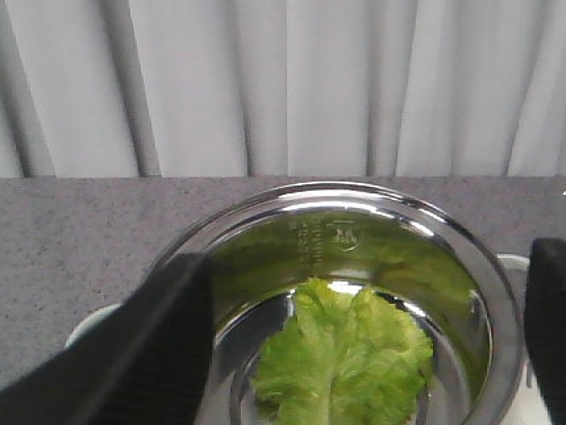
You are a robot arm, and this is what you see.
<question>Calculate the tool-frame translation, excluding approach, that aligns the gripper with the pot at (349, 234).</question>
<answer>0.6cm to the left and 18.9cm down</answer>
